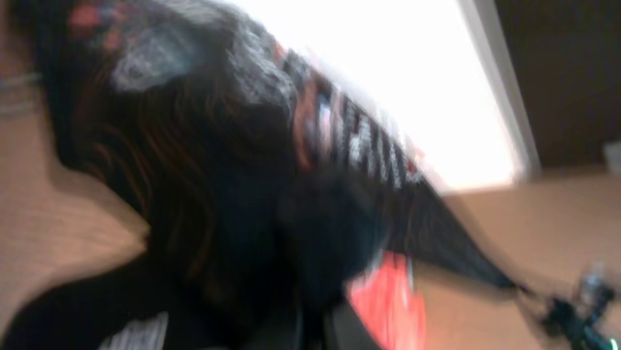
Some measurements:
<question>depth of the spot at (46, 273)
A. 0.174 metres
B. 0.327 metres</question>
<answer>B. 0.327 metres</answer>
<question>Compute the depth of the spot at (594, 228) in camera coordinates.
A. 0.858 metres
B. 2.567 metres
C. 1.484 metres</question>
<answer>A. 0.858 metres</answer>
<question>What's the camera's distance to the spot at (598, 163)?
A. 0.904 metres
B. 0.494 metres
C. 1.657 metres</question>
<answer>A. 0.904 metres</answer>
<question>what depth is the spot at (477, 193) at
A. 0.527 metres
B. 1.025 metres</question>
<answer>B. 1.025 metres</answer>
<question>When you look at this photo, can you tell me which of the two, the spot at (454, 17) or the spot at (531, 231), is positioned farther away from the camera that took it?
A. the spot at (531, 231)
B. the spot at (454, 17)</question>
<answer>A. the spot at (531, 231)</answer>
